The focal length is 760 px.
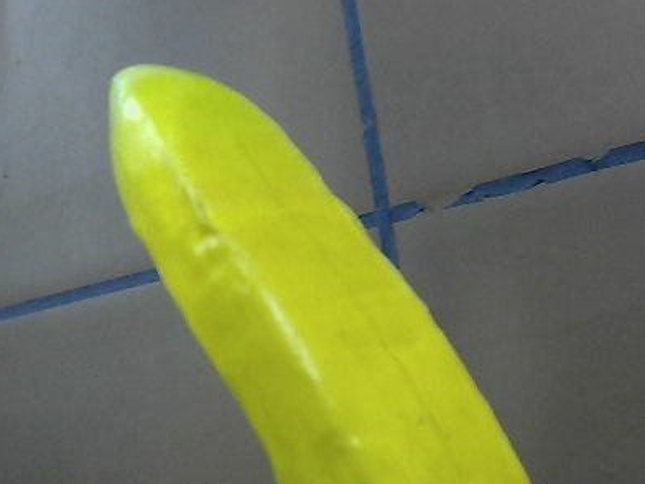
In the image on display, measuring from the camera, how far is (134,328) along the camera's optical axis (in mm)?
558

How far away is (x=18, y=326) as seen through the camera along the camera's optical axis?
0.62 metres

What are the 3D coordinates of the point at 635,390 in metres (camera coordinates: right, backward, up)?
(0.163, -0.380, -0.078)

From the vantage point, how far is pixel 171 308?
21.43 inches

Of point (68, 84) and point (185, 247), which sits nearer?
point (185, 247)

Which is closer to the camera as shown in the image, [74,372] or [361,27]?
[361,27]

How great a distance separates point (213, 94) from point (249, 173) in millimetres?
21

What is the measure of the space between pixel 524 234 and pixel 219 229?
319 mm

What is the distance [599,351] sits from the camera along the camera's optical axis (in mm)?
392

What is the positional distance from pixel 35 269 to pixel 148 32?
20.1 centimetres

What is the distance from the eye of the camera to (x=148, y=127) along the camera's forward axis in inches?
5.64

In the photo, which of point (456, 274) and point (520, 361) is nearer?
point (520, 361)

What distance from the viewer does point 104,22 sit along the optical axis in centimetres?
61.4

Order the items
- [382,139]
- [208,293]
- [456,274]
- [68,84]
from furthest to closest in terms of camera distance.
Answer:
[68,84] > [382,139] > [456,274] > [208,293]

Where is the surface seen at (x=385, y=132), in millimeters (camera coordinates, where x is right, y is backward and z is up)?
(40, -477, 68)

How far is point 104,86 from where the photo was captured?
1.984 ft

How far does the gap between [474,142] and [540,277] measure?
0.09 meters

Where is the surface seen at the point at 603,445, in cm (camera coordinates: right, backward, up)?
(14.8, -38.4, -10.7)

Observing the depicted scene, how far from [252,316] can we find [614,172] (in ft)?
1.07

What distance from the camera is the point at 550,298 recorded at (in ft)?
1.34

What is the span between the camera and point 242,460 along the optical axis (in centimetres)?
49.6

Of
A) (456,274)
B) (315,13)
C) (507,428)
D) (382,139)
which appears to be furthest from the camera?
(315,13)

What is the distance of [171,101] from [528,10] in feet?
1.13
